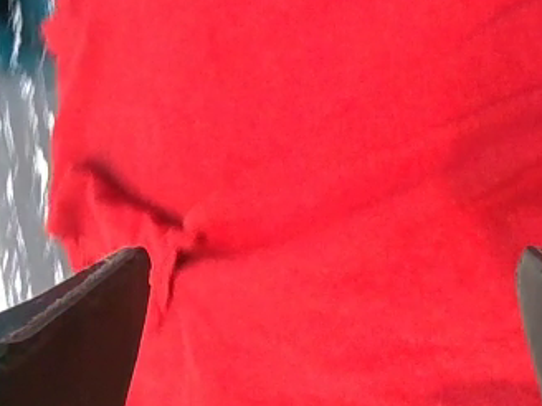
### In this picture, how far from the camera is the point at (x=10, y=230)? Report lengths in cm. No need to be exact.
77 cm

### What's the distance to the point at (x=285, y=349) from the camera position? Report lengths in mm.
331 mm

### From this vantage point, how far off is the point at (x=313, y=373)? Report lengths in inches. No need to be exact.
12 in

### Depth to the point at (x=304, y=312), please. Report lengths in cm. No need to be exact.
31 cm

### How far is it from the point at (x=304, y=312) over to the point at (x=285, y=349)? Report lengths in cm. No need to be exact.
3 cm

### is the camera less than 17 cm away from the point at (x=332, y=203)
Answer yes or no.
no

